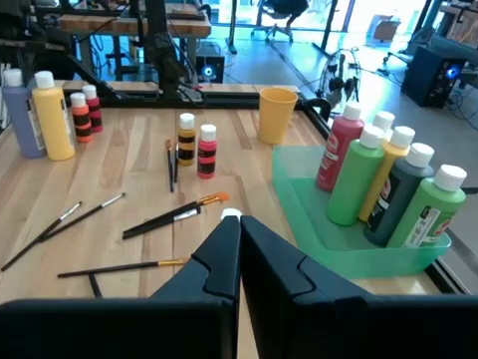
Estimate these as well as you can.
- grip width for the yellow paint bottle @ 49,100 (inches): 2
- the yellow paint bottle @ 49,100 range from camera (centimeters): 55
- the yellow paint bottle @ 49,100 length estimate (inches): 6
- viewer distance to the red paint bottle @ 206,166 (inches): 23
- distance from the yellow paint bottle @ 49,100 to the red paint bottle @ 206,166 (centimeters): 29
